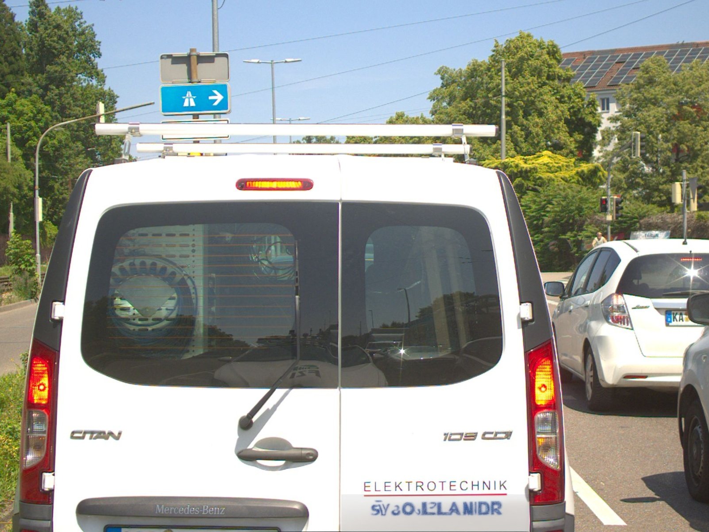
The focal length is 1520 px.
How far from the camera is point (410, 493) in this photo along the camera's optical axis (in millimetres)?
4456

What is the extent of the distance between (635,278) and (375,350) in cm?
890

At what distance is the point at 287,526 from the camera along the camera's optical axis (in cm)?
442

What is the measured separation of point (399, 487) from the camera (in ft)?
14.6

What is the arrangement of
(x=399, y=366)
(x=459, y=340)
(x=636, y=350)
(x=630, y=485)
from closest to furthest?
(x=399, y=366), (x=459, y=340), (x=630, y=485), (x=636, y=350)

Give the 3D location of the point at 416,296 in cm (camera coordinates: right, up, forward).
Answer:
(22, -11, 526)

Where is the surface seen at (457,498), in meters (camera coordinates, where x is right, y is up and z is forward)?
(0.30, -0.67, 4.43)

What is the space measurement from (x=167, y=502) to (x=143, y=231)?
0.80 meters

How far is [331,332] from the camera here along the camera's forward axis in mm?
4394

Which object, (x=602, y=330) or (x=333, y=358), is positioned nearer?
(x=333, y=358)

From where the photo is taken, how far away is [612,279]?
1366cm

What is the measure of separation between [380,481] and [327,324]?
1.58ft

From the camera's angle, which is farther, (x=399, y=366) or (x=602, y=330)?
(x=602, y=330)

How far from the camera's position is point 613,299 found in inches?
519

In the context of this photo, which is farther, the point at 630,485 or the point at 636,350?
the point at 636,350

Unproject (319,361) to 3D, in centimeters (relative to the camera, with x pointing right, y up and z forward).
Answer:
(-10, -27, 439)

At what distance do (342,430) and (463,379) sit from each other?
385 millimetres

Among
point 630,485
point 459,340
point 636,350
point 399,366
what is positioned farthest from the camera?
point 636,350

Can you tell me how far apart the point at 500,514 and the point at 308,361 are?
715 mm

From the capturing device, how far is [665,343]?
12778 mm

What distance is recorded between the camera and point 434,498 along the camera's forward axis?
4.45 metres

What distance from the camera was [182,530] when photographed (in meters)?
4.37

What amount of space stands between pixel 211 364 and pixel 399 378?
0.69 meters
